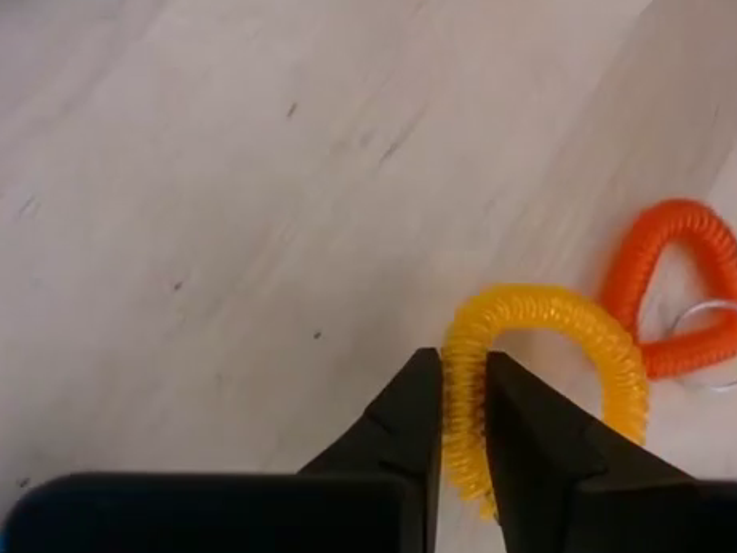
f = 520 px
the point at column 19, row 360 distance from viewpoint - 107 mm.
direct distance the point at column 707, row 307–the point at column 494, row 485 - 91 mm.
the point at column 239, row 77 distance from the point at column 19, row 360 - 74 mm.
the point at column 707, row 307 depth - 136 mm.
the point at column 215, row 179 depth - 116 mm.
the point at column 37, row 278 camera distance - 108 mm.
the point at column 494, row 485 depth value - 87 mm.
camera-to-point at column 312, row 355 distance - 118 mm.
